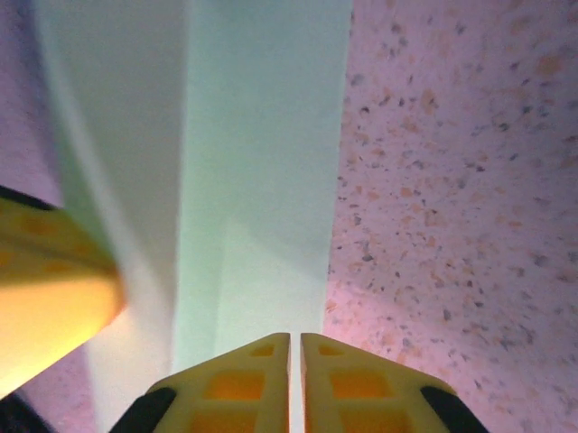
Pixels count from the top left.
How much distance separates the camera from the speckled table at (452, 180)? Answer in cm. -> 8.8 cm
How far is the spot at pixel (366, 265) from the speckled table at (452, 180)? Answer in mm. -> 35 mm
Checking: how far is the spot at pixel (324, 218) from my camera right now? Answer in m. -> 0.111 m
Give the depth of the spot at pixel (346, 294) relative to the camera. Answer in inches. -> 4.4 in
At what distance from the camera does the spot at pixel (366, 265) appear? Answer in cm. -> 10.7 cm
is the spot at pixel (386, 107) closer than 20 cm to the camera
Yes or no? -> Yes
